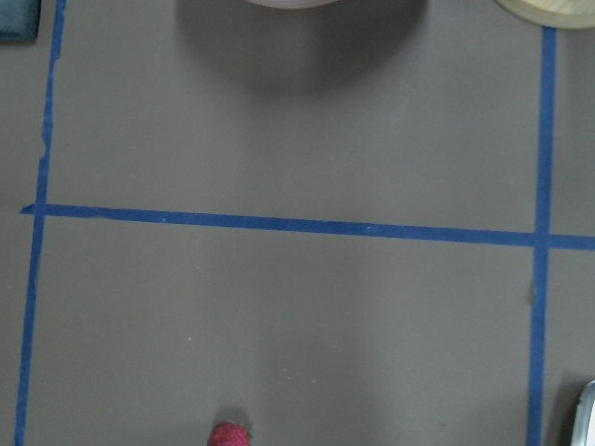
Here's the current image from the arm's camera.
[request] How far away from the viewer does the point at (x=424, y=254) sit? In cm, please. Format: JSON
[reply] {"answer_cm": 33.8}
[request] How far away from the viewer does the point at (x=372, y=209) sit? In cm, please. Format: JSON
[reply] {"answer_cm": 34.5}
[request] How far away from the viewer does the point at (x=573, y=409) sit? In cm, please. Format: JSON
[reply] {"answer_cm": 31.9}
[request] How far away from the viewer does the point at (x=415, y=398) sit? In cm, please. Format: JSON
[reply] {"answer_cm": 33.5}
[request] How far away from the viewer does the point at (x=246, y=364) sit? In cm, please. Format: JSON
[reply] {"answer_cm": 35.4}
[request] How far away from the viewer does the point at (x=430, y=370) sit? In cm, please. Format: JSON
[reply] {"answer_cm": 33.4}
